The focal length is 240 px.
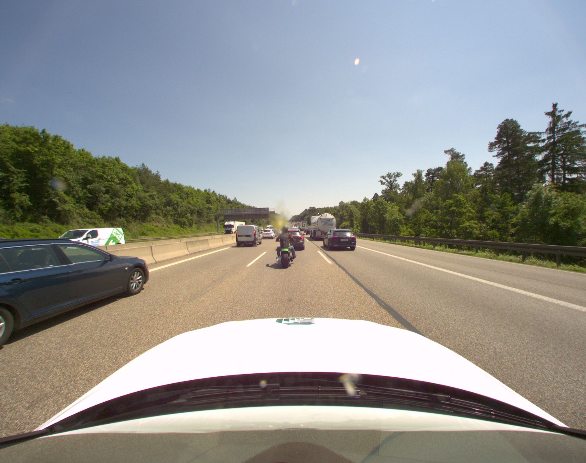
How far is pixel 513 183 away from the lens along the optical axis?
4159 cm

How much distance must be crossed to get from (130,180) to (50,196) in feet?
62.0

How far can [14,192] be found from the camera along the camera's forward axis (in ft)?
104

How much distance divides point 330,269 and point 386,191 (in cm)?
7458

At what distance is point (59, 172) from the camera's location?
112ft

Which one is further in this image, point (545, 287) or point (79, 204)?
point (79, 204)

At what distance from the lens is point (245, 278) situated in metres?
7.35

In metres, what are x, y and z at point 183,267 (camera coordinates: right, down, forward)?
(-4.51, 1.46, 9.79)

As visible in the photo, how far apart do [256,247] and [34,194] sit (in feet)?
121

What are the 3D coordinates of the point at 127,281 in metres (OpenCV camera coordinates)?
(-3.83, 1.14, 5.48)

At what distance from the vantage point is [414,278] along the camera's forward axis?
23.0ft

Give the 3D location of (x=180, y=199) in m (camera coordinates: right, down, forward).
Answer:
(-37.14, -10.45, 77.82)

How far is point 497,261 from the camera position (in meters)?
10.0

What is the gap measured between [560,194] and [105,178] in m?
77.0

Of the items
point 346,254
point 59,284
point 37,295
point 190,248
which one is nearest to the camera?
point 37,295

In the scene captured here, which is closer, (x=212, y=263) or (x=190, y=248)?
(x=212, y=263)

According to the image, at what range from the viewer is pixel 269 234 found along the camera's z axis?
35251 millimetres

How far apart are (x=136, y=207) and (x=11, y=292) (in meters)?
54.5

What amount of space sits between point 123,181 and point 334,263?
56.6m

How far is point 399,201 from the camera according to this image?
63.6 m

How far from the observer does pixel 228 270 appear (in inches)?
356

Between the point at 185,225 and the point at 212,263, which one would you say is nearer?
the point at 212,263

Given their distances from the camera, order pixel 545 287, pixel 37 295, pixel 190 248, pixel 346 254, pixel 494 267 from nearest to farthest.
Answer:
pixel 37 295 < pixel 545 287 < pixel 494 267 < pixel 346 254 < pixel 190 248
